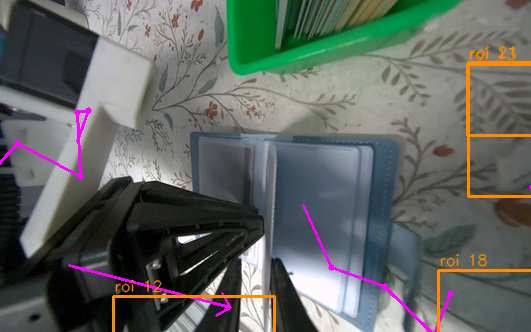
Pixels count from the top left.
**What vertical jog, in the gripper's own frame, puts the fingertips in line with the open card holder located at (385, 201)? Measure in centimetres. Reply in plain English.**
I'd say 2.7 centimeters up.

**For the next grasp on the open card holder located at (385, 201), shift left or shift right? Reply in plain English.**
Should be right.

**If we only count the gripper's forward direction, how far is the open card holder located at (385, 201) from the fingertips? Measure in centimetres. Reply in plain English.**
The open card holder located at (385, 201) is 1.6 centimeters ahead.

